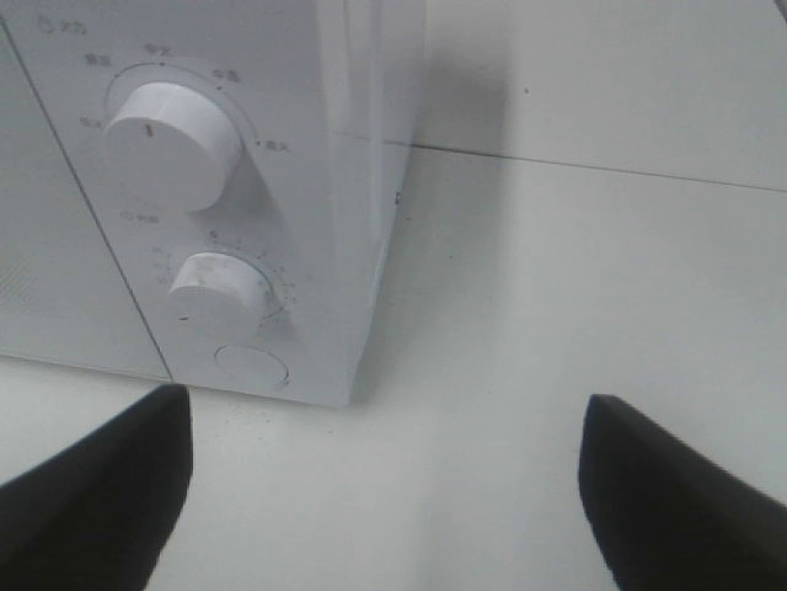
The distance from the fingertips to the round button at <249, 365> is 187 mm.
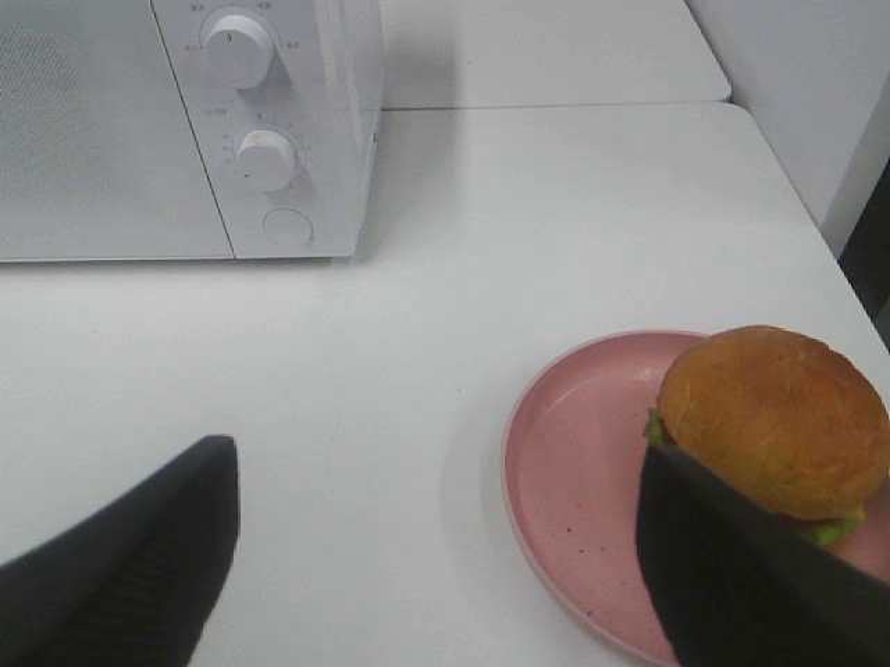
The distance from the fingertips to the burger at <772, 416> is 250 mm.
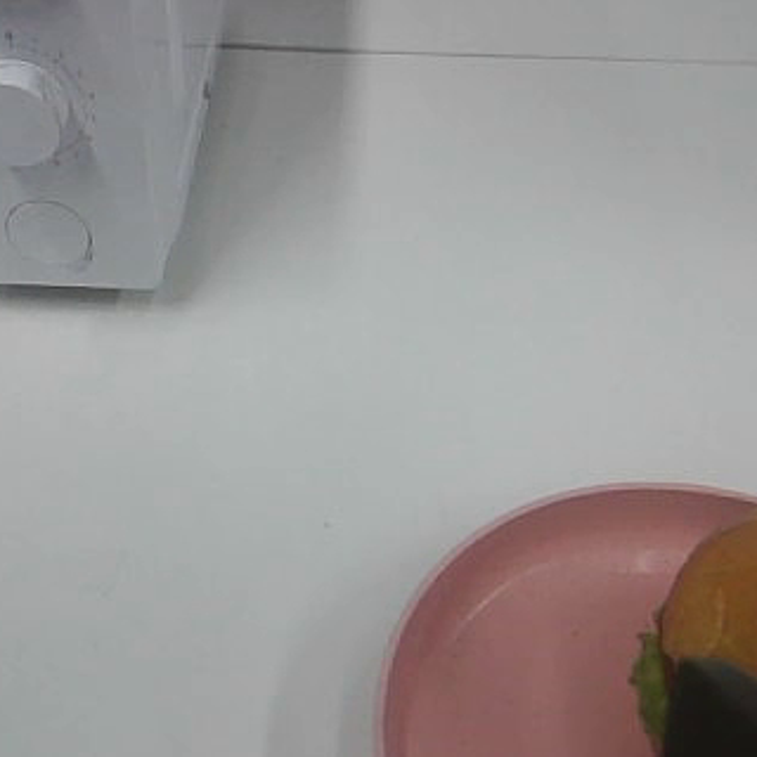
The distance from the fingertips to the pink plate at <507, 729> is 277 mm.
